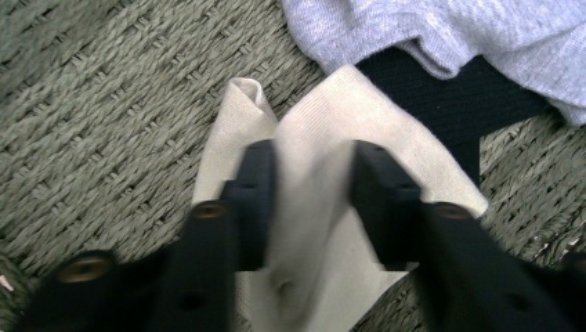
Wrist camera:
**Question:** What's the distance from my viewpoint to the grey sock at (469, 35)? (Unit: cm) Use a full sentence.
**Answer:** The grey sock at (469, 35) has a depth from the camera of 12.3 centimetres.

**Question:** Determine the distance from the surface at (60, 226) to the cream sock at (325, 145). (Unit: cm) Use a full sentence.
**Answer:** The surface at (60, 226) and the cream sock at (325, 145) sit about 11.9 centimetres from each other.

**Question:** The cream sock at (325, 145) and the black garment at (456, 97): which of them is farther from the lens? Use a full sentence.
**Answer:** Between the cream sock at (325, 145) and the black garment at (456, 97), the greater distance from the camera belongs to the black garment.

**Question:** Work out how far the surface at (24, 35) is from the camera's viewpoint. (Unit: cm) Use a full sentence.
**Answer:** The surface at (24, 35) sits 12.3 centimetres from the camera.

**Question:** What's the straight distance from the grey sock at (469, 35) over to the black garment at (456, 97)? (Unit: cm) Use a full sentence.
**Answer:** Between the grey sock at (469, 35) and the black garment at (456, 97), the distance is 2.5 centimetres.

